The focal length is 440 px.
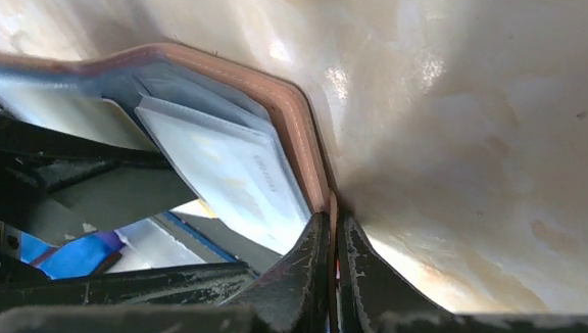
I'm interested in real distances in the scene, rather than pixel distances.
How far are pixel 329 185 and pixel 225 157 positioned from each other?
0.035 metres

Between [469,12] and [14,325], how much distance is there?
6.7 centimetres

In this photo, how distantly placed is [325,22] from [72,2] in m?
0.139

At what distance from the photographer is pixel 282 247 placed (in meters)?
0.179

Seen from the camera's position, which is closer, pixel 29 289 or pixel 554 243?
pixel 554 243

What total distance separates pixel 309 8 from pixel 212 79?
4.8 centimetres

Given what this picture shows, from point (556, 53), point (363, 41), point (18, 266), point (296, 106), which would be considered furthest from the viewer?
point (18, 266)

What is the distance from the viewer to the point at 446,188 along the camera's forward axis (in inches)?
3.92

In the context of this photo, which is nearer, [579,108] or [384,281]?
[579,108]

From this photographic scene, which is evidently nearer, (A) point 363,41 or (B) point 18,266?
(A) point 363,41

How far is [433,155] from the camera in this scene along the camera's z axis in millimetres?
95

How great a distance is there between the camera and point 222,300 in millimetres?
163

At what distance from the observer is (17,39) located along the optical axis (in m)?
0.309

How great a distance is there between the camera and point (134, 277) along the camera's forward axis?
0.459ft

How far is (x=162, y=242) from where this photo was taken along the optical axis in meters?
0.514

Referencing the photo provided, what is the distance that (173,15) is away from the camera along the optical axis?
13.4 centimetres

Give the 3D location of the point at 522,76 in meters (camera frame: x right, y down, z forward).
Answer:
(0.036, -0.014, 0.066)

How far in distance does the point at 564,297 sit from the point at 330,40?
0.264ft

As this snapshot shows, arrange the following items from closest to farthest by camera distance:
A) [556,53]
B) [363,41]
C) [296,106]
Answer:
[556,53] < [363,41] < [296,106]

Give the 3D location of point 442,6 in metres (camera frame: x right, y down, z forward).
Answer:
(0.024, -0.026, 0.068)

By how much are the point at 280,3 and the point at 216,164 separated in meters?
0.070

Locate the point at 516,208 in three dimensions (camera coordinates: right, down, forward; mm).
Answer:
(46, 9, 88)

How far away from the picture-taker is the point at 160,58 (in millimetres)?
141
